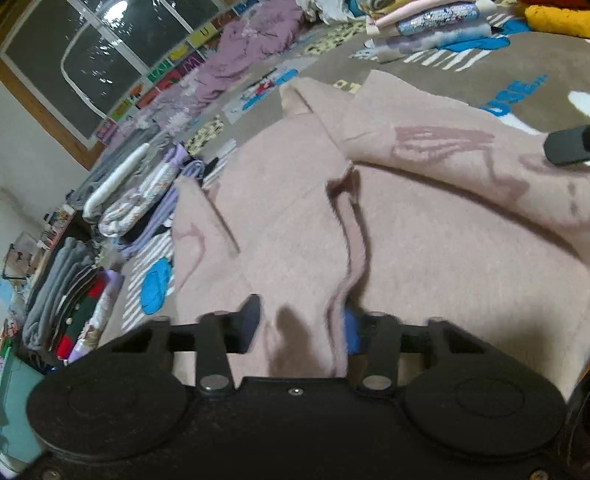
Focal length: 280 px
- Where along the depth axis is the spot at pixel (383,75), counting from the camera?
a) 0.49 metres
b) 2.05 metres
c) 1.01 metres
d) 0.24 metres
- d)
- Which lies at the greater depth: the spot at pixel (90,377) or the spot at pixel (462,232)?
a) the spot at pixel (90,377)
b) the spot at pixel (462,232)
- b)
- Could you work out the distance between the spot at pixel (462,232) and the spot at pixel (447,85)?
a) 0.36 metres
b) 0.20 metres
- b)
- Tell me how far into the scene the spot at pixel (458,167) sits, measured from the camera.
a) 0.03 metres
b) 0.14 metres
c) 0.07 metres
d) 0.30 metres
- b)
